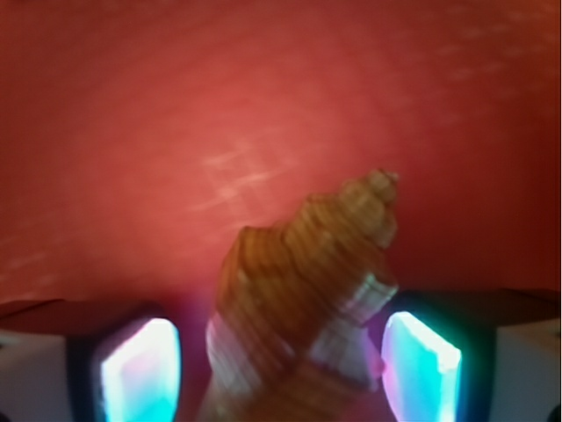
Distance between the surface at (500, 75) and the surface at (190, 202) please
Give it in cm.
8.9 centimeters
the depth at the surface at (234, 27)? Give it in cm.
7.8 centimeters
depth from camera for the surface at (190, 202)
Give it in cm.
7.9 centimeters
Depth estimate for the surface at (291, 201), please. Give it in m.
0.076 meters
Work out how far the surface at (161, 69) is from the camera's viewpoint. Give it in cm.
8.0 centimeters
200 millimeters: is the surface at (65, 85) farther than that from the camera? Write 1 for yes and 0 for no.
0
